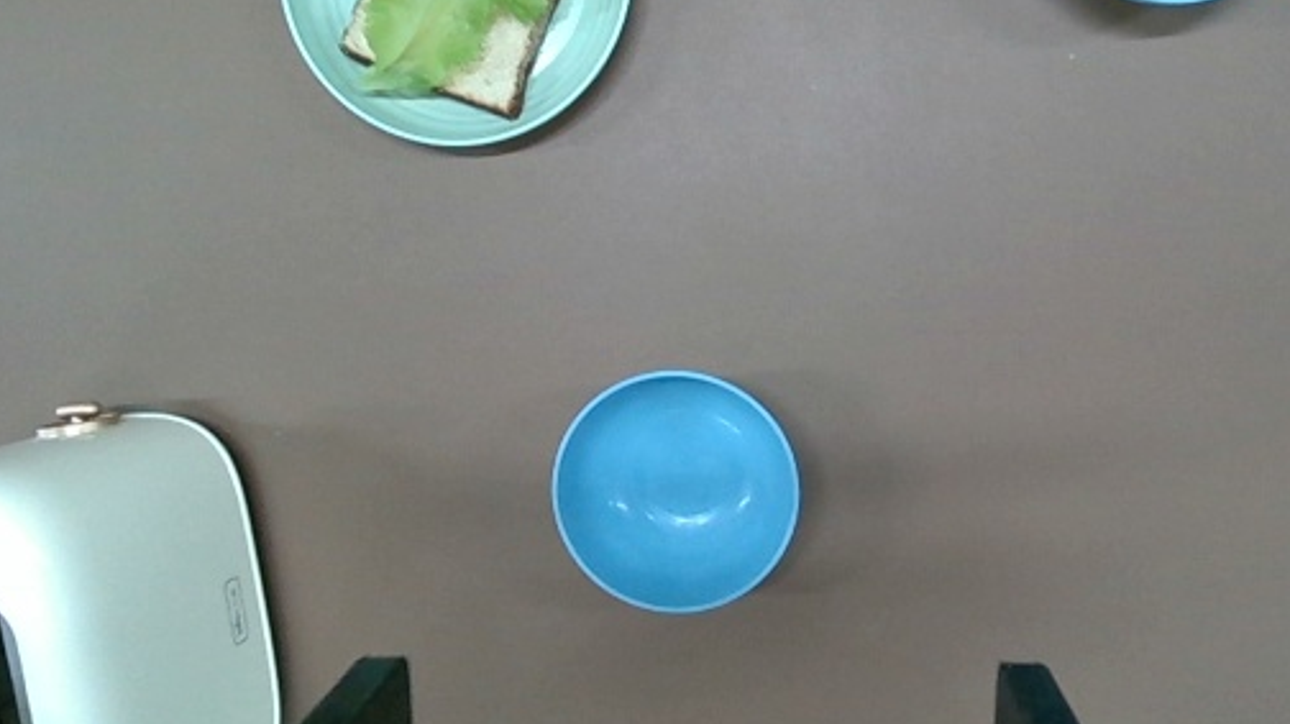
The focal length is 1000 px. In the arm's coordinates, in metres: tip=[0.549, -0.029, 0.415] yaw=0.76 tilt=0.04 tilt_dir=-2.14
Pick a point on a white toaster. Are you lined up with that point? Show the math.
White toaster: pixel (111, 676)
Going straight down, the gripper lands at: (778, 346)
Gap right in the image: about -0.311 m
Gap up in the image: about -0.130 m
Image right, in the arm's axes = (cos(yaw), sin(yaw)) = (cos(0.76), sin(0.76)) = (0.725, 0.689)
Image up, in the arm's axes = (-sin(yaw), cos(yaw)) = (-0.689, 0.725)
Move = gap right * image right + gap up * image up = -0.311 * (0.725, 0.689) + (-0.130) * (-0.689, 0.725) = (-0.136, -0.309) m
New position = tip + move = (0.549, -0.029) + (-0.136, -0.309) = (0.413, -0.338) m
Length of the move = sqrt((-0.136)^2 + (-0.309)^2) = 0.338 m
Lined up (within 0.02 m)? 0.338 >= 0.02, so no
